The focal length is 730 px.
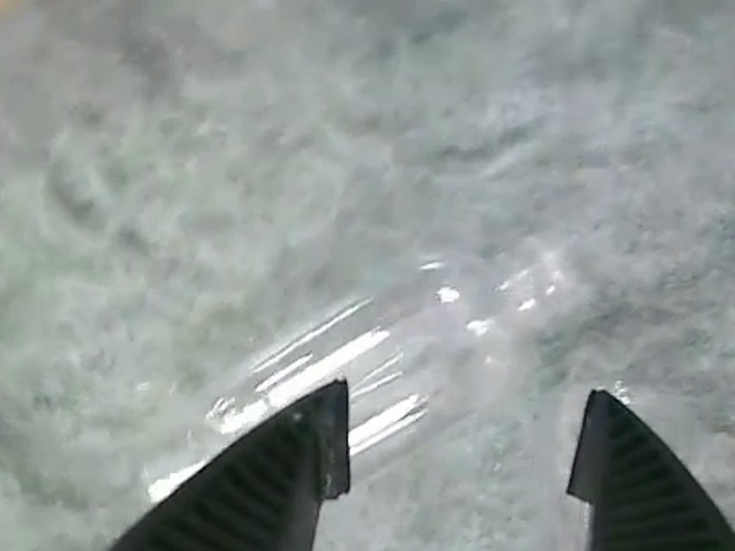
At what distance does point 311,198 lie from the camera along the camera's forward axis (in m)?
0.178

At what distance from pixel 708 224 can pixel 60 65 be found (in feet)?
0.515

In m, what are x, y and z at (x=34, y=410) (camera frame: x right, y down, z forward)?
(-0.091, 0.037, 0.206)

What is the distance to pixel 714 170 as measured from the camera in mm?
175

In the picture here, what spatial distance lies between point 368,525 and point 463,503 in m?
0.031

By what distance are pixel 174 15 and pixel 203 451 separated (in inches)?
4.66

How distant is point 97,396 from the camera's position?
204 mm

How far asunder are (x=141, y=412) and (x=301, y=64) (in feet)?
0.349

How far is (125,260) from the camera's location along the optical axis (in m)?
0.185

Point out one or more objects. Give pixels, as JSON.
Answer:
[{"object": "clear bottle", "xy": [369, 358]}]

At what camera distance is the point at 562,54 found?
0.163 metres

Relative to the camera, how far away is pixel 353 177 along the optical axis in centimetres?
17.5

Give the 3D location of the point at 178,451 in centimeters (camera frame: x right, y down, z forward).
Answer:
(-5.4, 5.0, 21.3)

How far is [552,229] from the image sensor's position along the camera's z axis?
18.2cm

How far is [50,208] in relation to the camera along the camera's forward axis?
0.179 meters
